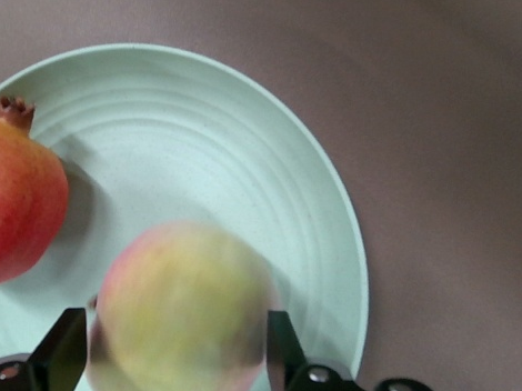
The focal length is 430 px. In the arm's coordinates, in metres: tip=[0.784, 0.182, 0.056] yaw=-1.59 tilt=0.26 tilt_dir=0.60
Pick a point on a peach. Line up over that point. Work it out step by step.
Peach: at (182, 320)
Going straight down, the gripper lands at: (178, 329)
Gap right in the image ≈ 0.007 m
Gap up in the image ≈ 0.009 m
Image right, in the arm's axes = (cos(yaw), sin(yaw)) = (cos(-1.59), sin(-1.59)) = (-0.019, -1.000)
Image up, in the arm's axes = (-sin(yaw), cos(yaw)) = (1.000, -0.019)
Move = gap right * image right + gap up * image up = 0.007 * (-0.019, -1.000) + 0.009 * (1.000, -0.019) = (0.009, -0.007) m
New position = tip + move = (0.784, 0.182) + (0.009, -0.007) = (0.793, 0.175) m
Length of the move = sqrt(0.009^2 + (-0.007)^2) = 0.011 m
Lined up before the move (within 0.02 m)? 0.011 < 0.02, so yes
